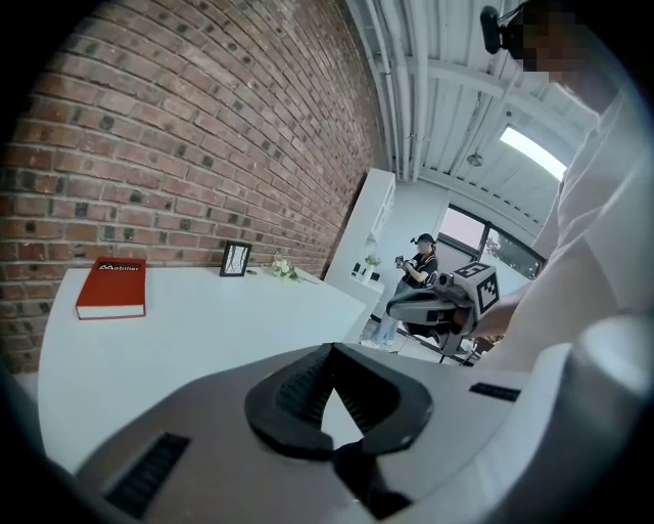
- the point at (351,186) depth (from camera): 1.43 metres
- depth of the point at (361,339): 1.92 metres
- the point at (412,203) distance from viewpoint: 2.48 metres
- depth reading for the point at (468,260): 2.41 metres
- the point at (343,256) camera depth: 1.58 metres
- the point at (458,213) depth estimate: 2.47 metres
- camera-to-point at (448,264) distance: 2.54 metres
